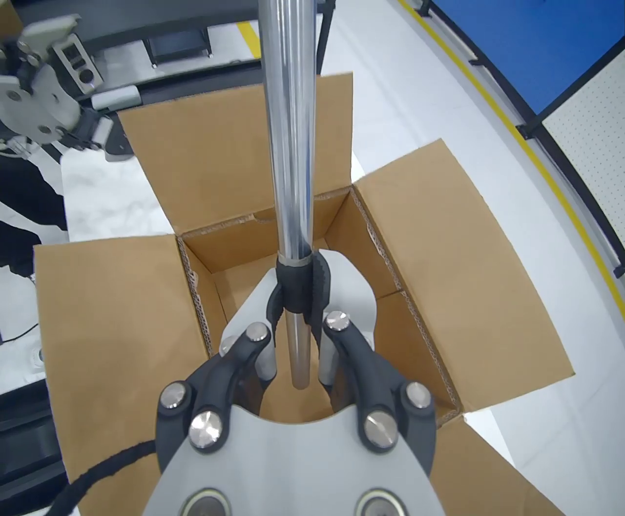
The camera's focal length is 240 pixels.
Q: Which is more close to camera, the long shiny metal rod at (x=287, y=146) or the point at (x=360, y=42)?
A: the long shiny metal rod at (x=287, y=146)
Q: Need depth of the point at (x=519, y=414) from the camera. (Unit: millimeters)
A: 1028 millimeters
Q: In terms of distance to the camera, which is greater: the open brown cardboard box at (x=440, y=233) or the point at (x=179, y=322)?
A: the open brown cardboard box at (x=440, y=233)
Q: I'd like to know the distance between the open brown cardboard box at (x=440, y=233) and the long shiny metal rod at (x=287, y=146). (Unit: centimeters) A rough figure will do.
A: 25 centimeters
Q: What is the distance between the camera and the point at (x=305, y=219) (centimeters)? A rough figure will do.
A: 10 centimeters
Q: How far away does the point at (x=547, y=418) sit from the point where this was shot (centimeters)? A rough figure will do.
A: 104 centimeters
